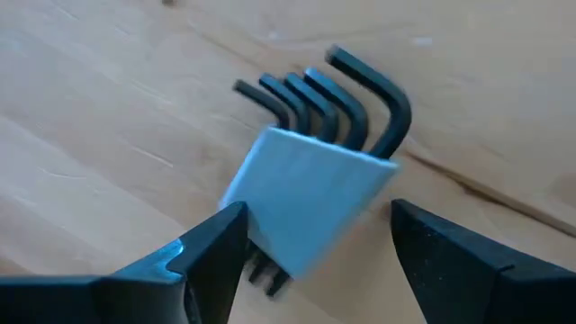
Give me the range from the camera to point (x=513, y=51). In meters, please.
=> 0.088m.
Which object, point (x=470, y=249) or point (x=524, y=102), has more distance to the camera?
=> Point (x=524, y=102).
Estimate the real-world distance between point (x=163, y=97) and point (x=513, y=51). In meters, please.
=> 0.125m.
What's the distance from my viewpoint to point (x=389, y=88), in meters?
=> 0.093m.
